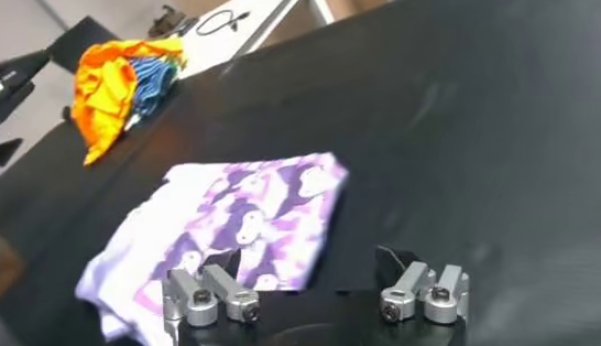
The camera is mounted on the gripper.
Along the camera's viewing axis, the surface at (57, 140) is 51.8 inches out.
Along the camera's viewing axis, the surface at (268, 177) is 12.9 inches out.
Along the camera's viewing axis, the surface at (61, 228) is 24.9 inches out.
